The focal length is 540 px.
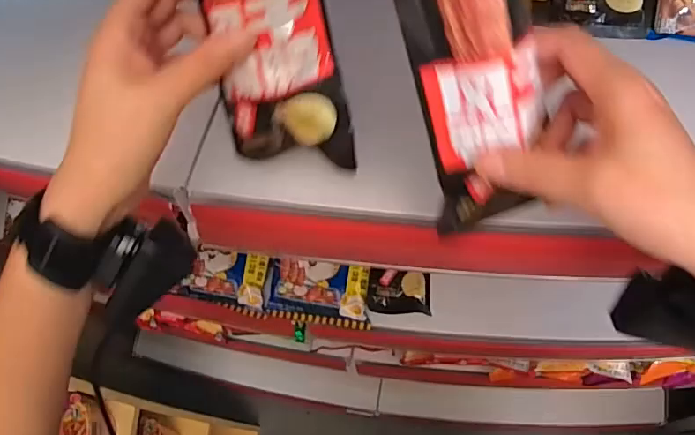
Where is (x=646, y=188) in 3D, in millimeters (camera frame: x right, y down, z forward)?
(117, -8, 191)

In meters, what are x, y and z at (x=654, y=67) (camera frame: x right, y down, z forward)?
(0.248, -0.115, 0.375)

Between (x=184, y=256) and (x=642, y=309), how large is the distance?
242 mm

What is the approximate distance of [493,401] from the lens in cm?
134.3

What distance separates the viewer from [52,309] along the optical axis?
252 mm

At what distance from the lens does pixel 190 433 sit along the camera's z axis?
1.205 metres

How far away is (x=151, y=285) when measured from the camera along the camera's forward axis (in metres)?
0.277

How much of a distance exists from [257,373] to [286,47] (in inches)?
51.25

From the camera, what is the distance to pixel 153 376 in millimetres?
1631

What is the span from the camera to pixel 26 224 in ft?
0.793

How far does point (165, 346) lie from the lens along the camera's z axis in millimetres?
1517

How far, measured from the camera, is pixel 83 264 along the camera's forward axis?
0.258 meters

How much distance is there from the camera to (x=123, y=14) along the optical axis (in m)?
0.230

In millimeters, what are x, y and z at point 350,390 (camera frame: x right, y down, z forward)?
(-4, 452, 1366)
